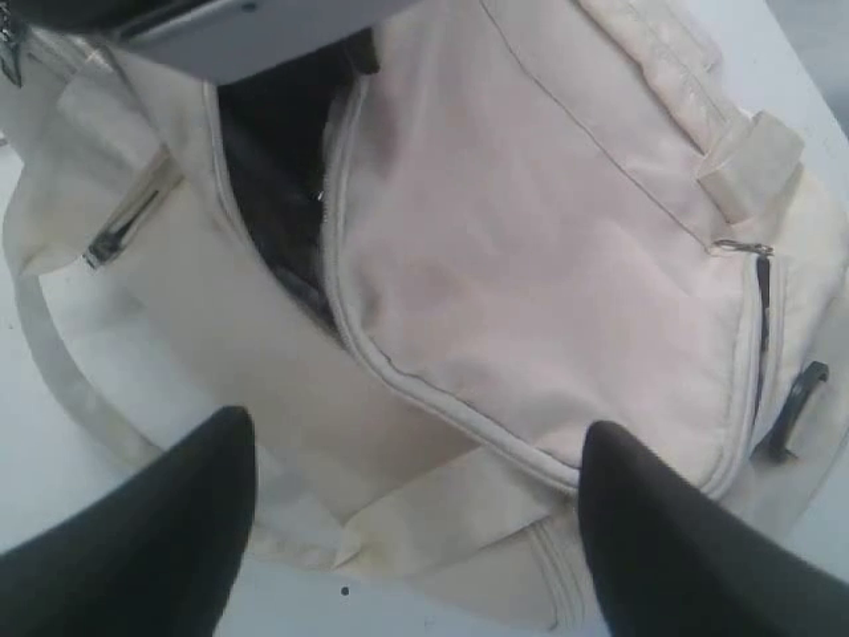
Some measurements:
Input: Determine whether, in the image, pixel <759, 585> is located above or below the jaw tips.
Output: below
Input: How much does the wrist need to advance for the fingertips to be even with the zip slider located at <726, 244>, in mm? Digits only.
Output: 271
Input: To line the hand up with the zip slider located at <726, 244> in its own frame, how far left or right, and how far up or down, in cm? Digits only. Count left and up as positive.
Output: [-18.3, -3.9]
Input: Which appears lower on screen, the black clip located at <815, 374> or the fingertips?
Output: the fingertips
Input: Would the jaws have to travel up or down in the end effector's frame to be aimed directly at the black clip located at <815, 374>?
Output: down
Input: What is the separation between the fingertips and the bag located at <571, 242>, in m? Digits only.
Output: 0.280
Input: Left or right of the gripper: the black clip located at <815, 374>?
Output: right
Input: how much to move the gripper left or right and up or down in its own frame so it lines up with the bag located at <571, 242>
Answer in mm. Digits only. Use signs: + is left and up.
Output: [-89, -35]
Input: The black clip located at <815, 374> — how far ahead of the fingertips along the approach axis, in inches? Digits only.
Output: 6.4
